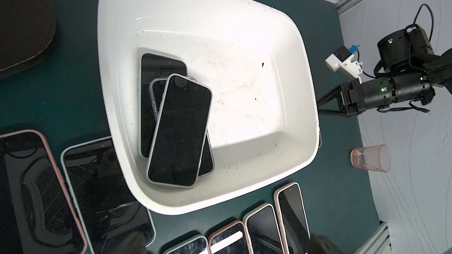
Input: Find the true width of the pink cup.
Output: Roughly 6 cm
Input: Judging by the image, how wide do you think the top phone is?
Output: Roughly 7 cm
Input: Please tell me how long the top phone is.
Output: Roughly 14 cm
Input: Please compare the cream-white storage box and the pink cup and say which is nearer to the camera.
Output: The cream-white storage box
